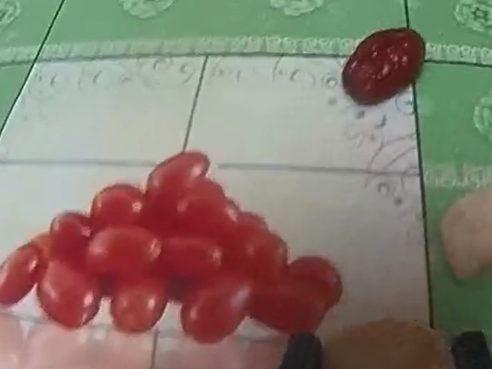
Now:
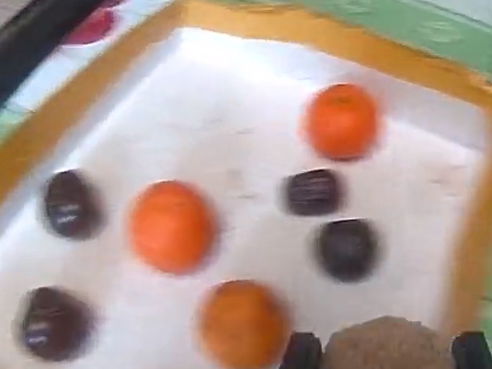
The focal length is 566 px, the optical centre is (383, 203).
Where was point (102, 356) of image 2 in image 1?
out of view
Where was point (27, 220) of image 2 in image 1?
out of view
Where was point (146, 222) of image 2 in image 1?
out of view
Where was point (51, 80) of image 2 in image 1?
out of view
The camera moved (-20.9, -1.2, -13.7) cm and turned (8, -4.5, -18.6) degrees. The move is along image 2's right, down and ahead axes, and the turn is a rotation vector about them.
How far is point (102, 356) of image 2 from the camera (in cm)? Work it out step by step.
In image 1: out of view, so can't triangulate
Depth ≈ 18.3 cm
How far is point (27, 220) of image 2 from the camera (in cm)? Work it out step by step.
In image 1: out of view, so can't triangulate
Depth ≈ 20.5 cm
